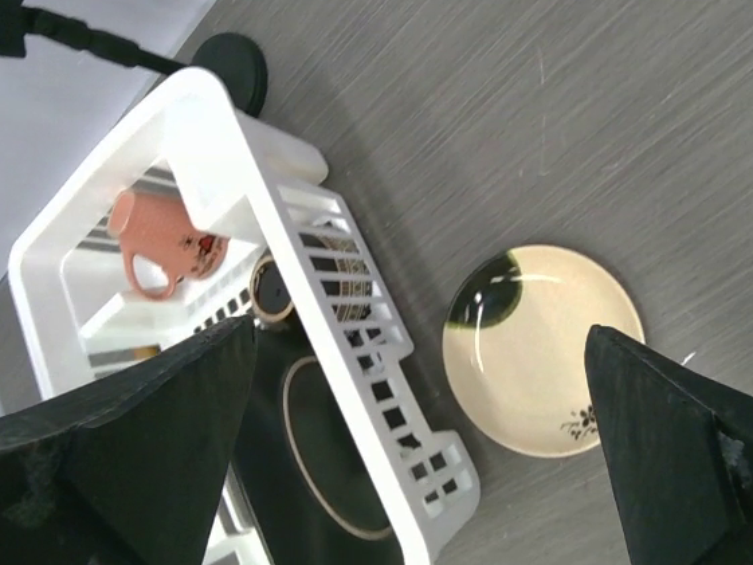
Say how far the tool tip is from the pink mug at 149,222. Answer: Looks like 0.425 metres.
